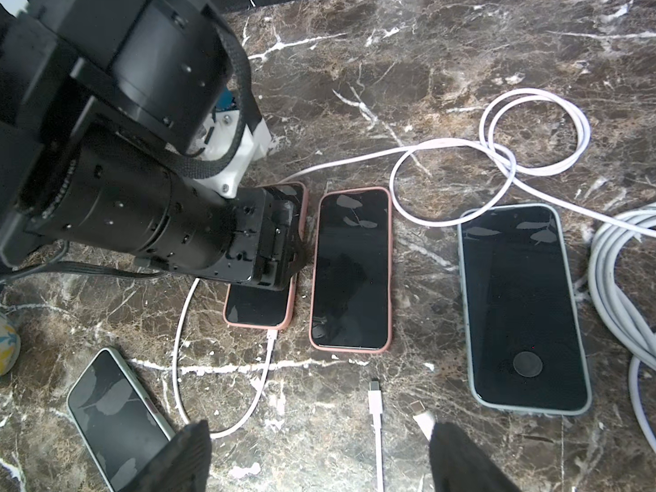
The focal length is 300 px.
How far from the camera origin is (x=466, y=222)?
27.2cm

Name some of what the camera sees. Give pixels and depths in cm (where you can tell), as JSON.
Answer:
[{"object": "fruit bowl", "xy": [0, 340], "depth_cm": 33.9}, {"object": "larger grey-cased phone", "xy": [523, 307], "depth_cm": 23.7}, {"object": "white phone", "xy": [118, 415], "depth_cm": 29.4}, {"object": "pink-cased phone", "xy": [261, 307], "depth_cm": 29.7}, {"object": "white charging cable", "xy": [271, 340]}]

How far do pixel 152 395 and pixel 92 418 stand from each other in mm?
69

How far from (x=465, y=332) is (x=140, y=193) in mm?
242

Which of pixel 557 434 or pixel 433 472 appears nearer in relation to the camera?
pixel 433 472

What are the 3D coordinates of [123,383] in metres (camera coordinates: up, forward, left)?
(-0.138, 0.307, 0.220)

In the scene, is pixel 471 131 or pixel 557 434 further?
pixel 471 131

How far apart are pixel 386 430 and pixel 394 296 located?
10.3cm

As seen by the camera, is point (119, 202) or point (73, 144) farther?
point (119, 202)

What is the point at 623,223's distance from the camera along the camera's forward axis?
0.24 meters

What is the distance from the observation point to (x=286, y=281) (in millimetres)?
239

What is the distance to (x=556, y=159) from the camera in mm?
282

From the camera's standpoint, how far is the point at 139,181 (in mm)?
144

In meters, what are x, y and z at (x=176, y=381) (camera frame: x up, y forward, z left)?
(-0.132, 0.301, 0.159)

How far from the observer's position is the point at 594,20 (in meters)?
0.32

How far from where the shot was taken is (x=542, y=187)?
0.28 metres

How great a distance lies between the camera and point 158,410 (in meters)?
0.29

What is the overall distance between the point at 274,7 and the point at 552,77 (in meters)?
0.40
